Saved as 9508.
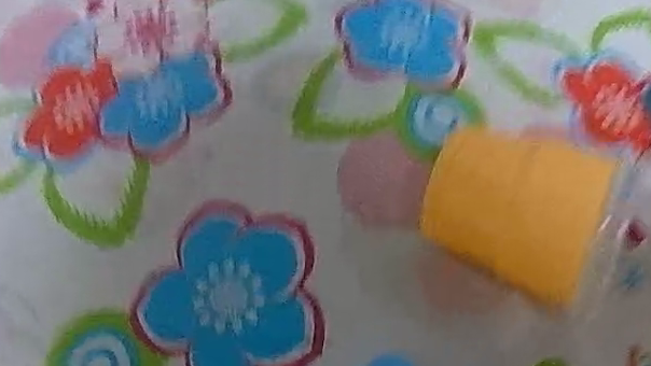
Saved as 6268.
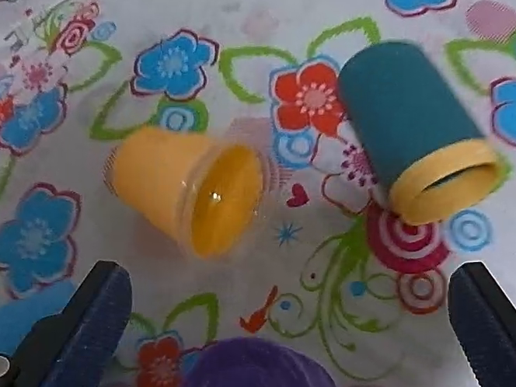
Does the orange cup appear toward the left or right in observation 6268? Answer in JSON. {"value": "left"}
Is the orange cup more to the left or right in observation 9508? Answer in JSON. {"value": "right"}
